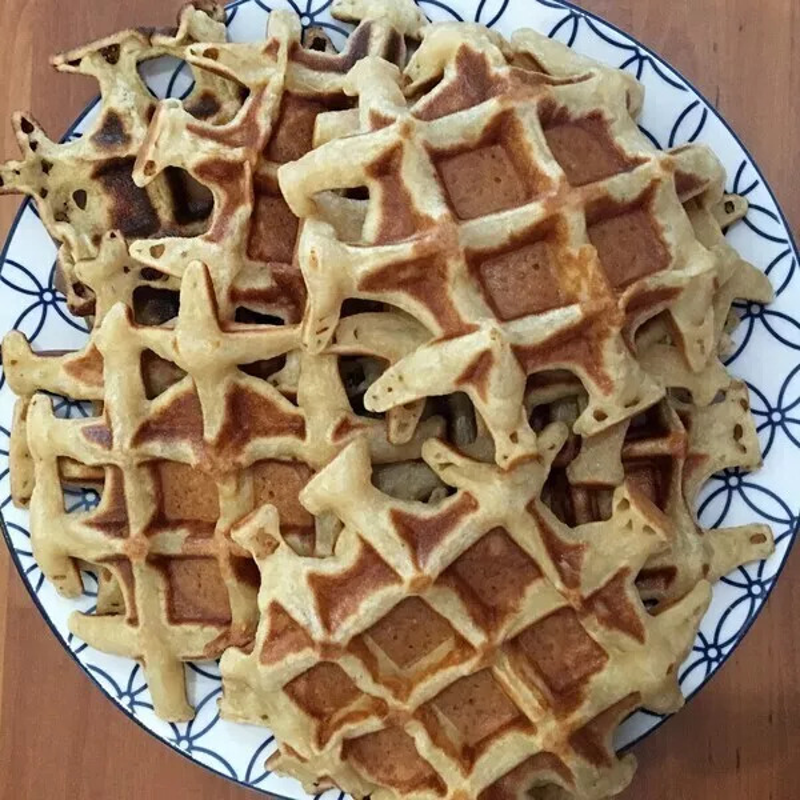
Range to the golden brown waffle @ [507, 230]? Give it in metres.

The camera sees the golden brown waffle @ [507, 230] at a depth of 0.447 m.

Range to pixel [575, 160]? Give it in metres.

The camera sees pixel [575, 160] at a depth of 0.468 m.

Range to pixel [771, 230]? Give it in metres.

The camera sees pixel [771, 230] at a depth of 0.519 m.

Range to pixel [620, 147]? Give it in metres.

The camera sees pixel [620, 147] at a depth of 0.470 m.

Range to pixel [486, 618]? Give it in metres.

The camera sees pixel [486, 618] at a depth of 0.466 m.

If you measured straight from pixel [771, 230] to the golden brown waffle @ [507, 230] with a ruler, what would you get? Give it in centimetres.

As the crow flies, pixel [771, 230] to the golden brown waffle @ [507, 230] is 12.3 cm.

